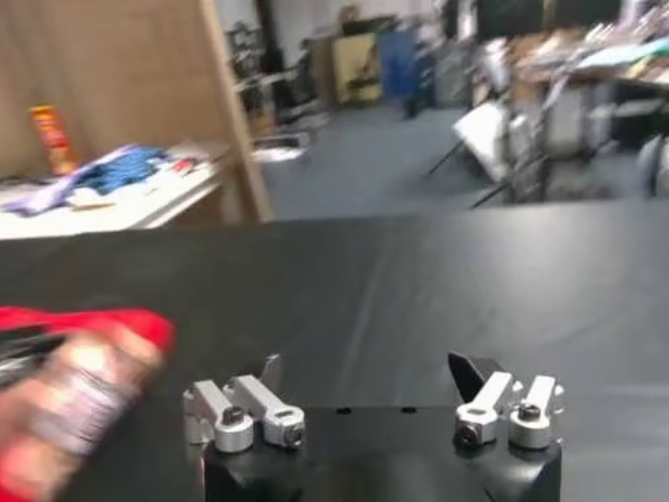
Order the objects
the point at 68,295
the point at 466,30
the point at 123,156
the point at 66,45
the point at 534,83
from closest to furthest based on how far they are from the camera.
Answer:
1. the point at 68,295
2. the point at 123,156
3. the point at 66,45
4. the point at 534,83
5. the point at 466,30

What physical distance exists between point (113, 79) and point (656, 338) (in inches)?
63.63

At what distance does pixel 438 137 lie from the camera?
4573 mm

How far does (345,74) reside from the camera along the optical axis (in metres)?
7.105

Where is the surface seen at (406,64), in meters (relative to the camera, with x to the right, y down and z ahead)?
(1.122, -2.881, 6.963)

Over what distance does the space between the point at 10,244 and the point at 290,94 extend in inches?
229.28

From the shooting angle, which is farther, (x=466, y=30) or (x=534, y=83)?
(x=466, y=30)

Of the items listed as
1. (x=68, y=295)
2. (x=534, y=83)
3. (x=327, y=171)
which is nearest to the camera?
(x=68, y=295)

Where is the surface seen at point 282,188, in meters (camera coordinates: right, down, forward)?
(-0.445, -0.534, 3.898)

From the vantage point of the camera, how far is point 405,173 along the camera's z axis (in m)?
3.665

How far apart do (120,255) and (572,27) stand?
12.313ft

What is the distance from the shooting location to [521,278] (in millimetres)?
441

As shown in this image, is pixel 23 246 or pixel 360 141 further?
pixel 360 141

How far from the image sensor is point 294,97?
623.1 centimetres

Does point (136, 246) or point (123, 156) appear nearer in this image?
point (136, 246)

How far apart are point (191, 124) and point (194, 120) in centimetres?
1.7

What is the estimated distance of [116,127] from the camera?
5.031 feet

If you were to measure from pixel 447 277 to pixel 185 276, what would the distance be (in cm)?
33.0

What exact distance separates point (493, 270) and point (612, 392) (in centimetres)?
18.4

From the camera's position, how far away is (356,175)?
12.691ft

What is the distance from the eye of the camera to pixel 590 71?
1661 millimetres

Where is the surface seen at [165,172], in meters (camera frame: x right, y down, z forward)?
(-0.412, -0.191, 1.105)

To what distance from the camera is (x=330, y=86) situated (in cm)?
717.1
